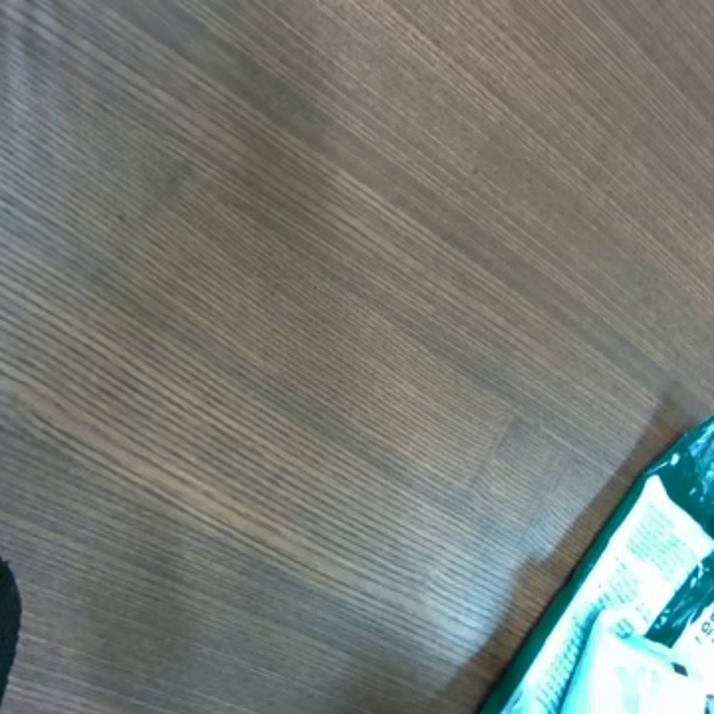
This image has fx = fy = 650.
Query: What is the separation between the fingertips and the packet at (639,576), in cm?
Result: 24.3 centimetres
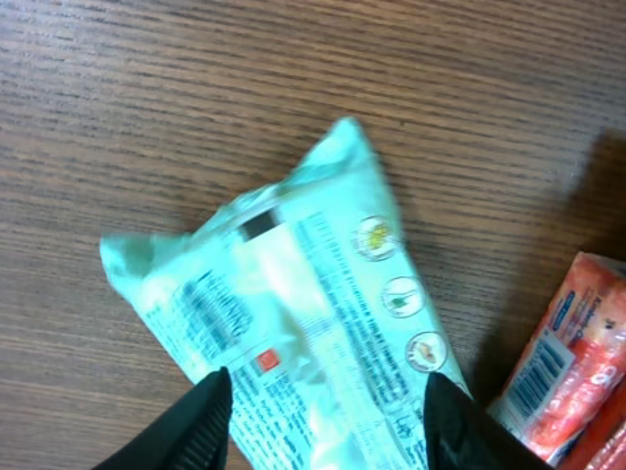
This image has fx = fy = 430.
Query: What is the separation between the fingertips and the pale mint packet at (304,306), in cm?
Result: 3.3 centimetres
